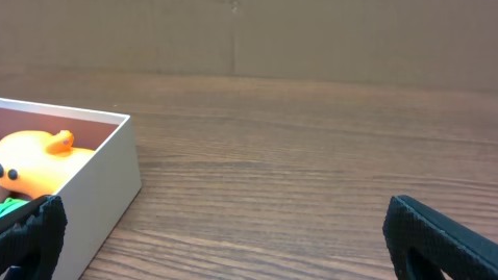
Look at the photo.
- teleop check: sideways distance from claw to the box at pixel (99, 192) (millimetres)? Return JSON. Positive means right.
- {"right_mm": -104}
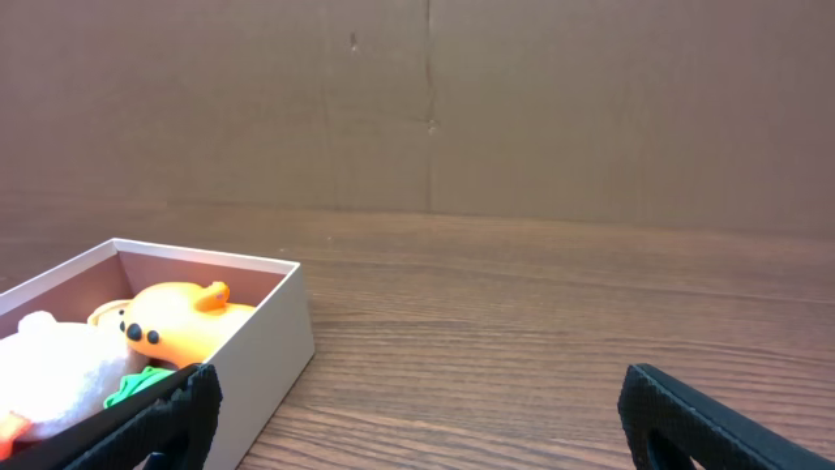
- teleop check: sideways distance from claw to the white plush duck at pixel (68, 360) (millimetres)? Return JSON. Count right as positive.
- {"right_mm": -231}
